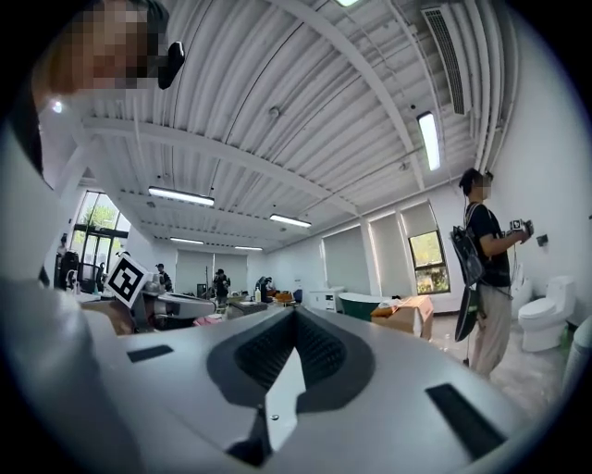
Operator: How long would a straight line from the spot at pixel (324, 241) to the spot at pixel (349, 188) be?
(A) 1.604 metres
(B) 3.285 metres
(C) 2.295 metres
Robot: C
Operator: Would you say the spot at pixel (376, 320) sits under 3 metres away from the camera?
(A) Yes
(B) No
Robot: A
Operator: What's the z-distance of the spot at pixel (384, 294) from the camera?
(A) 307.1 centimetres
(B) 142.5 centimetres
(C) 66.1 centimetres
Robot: A
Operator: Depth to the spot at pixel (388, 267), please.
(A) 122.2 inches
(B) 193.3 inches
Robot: A
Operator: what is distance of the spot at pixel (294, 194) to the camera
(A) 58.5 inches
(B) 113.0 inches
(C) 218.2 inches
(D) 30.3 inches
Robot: B
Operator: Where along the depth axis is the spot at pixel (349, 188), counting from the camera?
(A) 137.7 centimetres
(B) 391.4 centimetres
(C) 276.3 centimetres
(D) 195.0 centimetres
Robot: C
